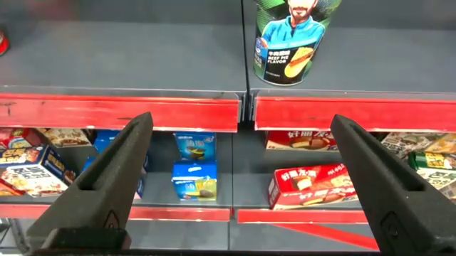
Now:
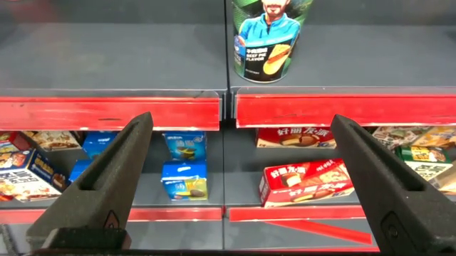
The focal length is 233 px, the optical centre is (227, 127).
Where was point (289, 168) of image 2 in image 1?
[300, 171]
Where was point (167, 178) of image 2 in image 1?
[178, 178]
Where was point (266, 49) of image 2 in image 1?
[288, 52]
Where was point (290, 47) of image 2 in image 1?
[313, 50]
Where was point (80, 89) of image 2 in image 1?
[100, 87]
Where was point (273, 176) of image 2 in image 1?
[284, 179]
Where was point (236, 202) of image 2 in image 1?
[245, 203]
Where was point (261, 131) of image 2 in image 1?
[271, 133]
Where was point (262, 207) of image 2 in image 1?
[271, 209]
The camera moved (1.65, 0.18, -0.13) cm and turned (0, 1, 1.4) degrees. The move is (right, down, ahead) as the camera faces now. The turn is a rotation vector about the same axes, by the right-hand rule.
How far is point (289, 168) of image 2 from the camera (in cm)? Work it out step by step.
Match in image 1: (300, 171)
Lens distortion: small
Without the rotation = (300, 171) rotated by (0, -1, -1.4) degrees = (297, 169)
Disparity in x = 297 - 289 = 8 px, too small to triangulate
Estimated depth ≈ 53.3 cm
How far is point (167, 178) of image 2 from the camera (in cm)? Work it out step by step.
Match in image 1: (178, 178)
Lens distortion: small
Without the rotation = (178, 178) rotated by (0, -1, -1.4) degrees = (175, 179)
Disparity in x = 175 - 167 = 8 px, too small to triangulate
Estimated depth ≈ 50.0 cm
